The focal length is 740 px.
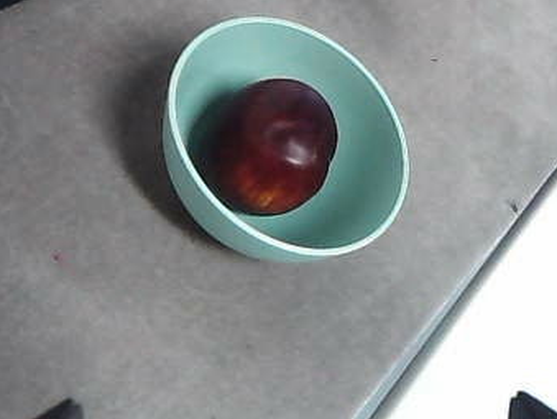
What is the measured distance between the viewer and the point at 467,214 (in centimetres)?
44.4

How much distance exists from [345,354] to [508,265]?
0.439 ft

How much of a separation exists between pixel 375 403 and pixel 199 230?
124 mm

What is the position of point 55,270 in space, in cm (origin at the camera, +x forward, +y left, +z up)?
(32.1, 9.5, -2.6)

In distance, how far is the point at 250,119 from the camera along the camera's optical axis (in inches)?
13.19

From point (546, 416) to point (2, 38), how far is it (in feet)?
1.039

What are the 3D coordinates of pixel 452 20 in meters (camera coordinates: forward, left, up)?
(0.510, -0.118, 0.128)

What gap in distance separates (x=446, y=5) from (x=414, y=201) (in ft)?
0.533

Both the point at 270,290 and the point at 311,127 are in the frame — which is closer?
the point at 311,127

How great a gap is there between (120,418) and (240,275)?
0.089 m

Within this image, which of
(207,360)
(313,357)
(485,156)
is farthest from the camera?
(485,156)

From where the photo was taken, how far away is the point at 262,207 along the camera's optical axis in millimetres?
349

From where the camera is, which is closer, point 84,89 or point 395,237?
point 84,89

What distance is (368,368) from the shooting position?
370 mm

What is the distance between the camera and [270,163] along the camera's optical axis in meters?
0.331

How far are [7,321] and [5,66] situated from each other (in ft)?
0.395

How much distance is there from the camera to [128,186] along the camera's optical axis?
35.3 cm

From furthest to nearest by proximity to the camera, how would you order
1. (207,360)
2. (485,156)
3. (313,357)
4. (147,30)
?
1. (485,156)
2. (147,30)
3. (313,357)
4. (207,360)

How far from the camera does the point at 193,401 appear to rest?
1.064 feet

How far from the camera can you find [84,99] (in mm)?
361

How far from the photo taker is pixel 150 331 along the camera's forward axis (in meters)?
0.329

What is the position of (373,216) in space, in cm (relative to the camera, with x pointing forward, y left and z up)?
(35.5, -4.6, -0.3)

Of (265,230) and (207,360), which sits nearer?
(207,360)
